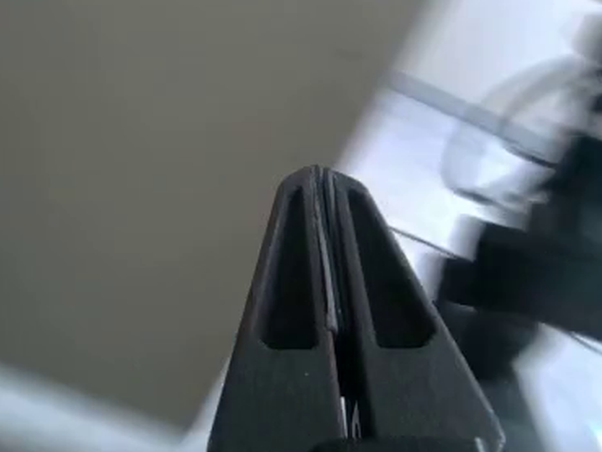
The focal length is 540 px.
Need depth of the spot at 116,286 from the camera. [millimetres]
603 millimetres.

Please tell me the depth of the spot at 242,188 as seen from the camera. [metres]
0.530 metres.

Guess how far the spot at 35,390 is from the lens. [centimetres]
75.2 centimetres.

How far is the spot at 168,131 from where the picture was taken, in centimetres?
48.4 centimetres.

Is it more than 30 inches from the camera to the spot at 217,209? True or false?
False.

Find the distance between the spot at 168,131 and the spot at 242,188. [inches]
3.6 inches.

